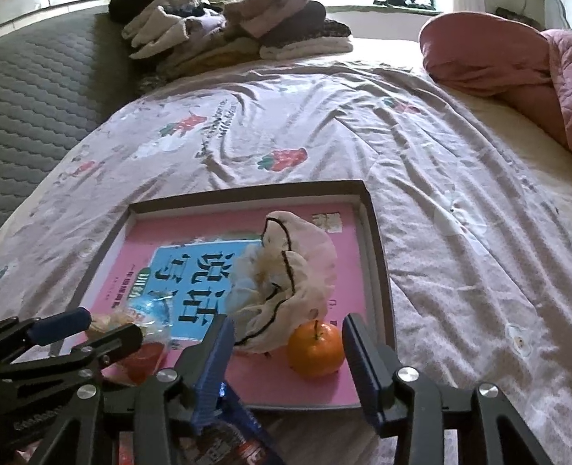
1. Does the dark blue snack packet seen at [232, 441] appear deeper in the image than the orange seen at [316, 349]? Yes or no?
no
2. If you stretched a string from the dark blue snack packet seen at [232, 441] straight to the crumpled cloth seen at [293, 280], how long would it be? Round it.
11cm
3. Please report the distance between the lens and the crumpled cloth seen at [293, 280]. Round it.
18cm
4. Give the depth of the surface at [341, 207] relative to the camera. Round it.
30cm
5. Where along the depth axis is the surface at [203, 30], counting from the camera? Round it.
97cm
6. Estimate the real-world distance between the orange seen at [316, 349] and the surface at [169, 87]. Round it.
107cm
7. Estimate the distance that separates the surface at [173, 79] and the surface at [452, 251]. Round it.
129cm
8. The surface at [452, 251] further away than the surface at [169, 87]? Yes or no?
no
